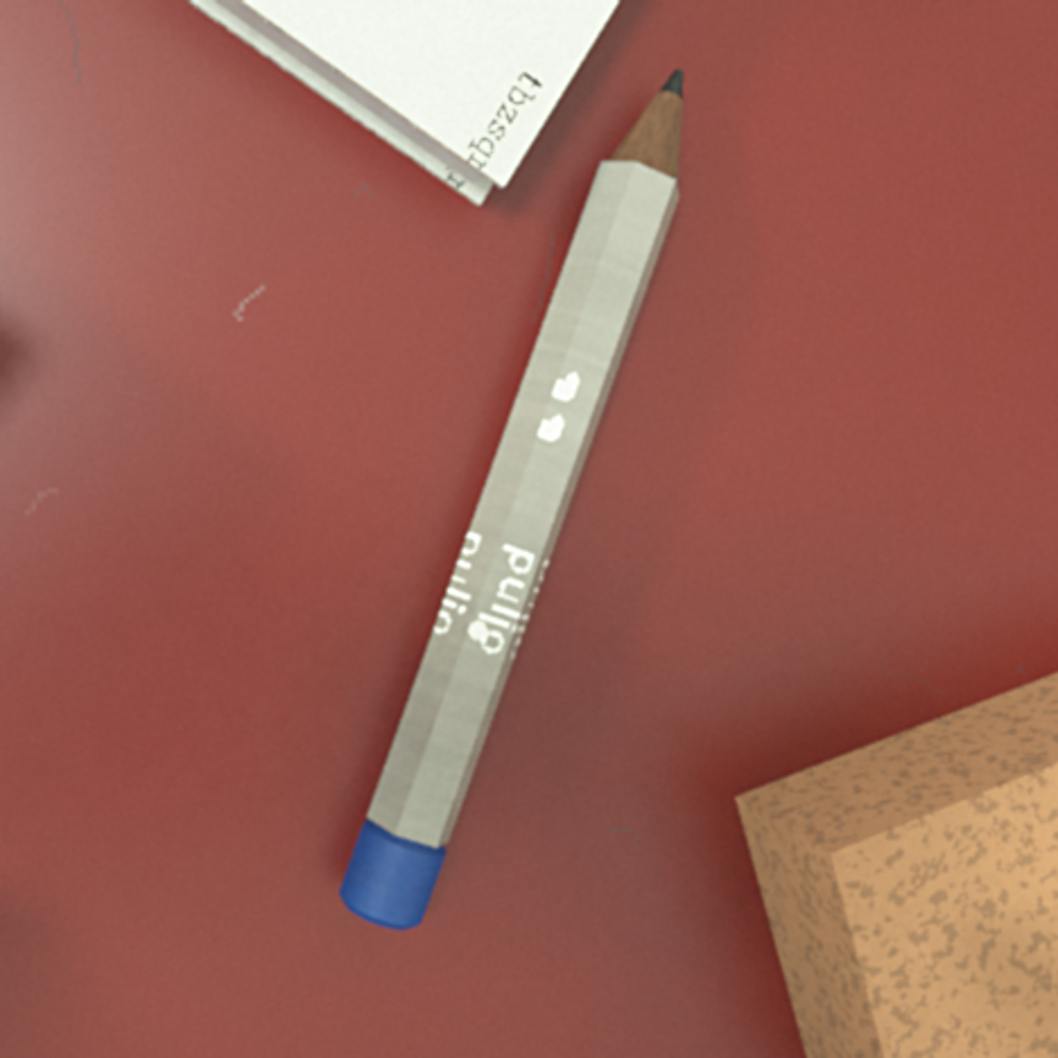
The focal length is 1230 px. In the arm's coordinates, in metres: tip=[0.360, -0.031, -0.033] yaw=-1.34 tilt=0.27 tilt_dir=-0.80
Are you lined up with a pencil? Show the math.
Pencil: at (516, 523)
Spot straight below the gripper: (342, 815)
Offset right in the picture ~ 0.019 m
Offset up in the picture ~ 0.037 m
Picture right, in the arm's axes = (cos(yaw), sin(yaw)) = (cos(-1.34), sin(-1.34)) = (0.229, -0.973)
Picture up, in the arm's axes = (-sin(yaw), cos(yaw)) = (0.973, 0.229)
Move = offset right * picture right + offset up * picture up = 0.019 * (0.229, -0.973) + 0.037 * (0.973, 0.229) = (0.040, -0.010) m
Target = tip + move = (0.360, -0.031) + (0.040, -0.010) = (0.400, -0.041) m
Length of the move = sqrt(0.040**2 + (-0.010)**2) = 0.041 m
Lined up (within 0.02 m)? 0.041 >= 0.02, so no
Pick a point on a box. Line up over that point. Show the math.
Box: at (959, 887)
Spot straight below the gripper: (342, 815)
Offset right in the picture ~ 0.069 m
Offset up in the picture ~ -0.004 m
Picture right, in the arm's axes = (cos(yaw), sin(yaw)) = (cos(-1.34), sin(-1.34)) = (0.229, -0.973)
Picture up, in the arm's axes = (-sin(yaw), cos(yaw)) = (0.973, 0.229)
Move = offset right * picture right + offset up * picture up = 0.069 * (0.229, -0.973) + (-0.004) * (0.973, 0.229) = (0.012, -0.068) m
Target = tip + move = (0.360, -0.031) + (0.012, -0.068) = (0.372, -0.099) m
Length of the move = sqrt(0.012**2 + (-0.068)**2) = 0.069 m
Lined up before the move (within 0.02 m)? 0.069 >= 0.02, so no
